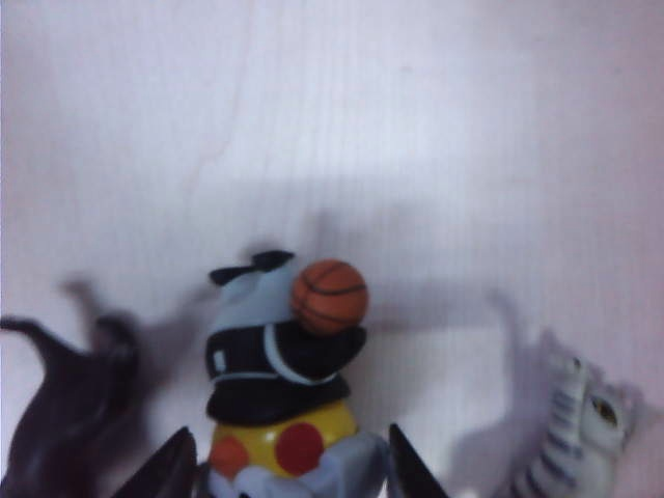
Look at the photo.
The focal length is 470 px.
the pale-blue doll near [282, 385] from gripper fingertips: 0.5 inches
